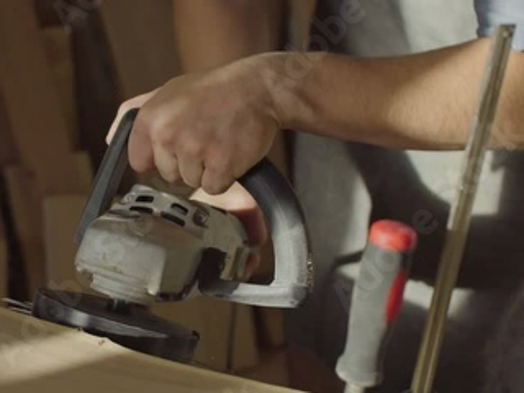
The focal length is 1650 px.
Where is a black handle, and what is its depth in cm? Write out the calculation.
Location: (269, 205)
Endpoints: (102, 162), (310, 266)
Apparent size = √((310 - 102)² + (266 - 162)²) = 233 px
True size ≈ 20.7 cm
Depth = focal length × true size / apparent size = 1650 × 20.7 / 233 = 146.6 cm
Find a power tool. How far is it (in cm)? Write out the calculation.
Location: (174, 257)
Endpoints: (36, 293), (305, 228)
Apparent size = √((305 - 36)² + (293 - 228)²) = 277 px
True size ≈ 24.6 cm
Depth = focal length × true size / apparent size = 1650 × 24.6 / 277 = 146.5 cm
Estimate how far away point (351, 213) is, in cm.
188.5
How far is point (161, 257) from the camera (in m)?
1.44
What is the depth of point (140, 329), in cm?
145.1
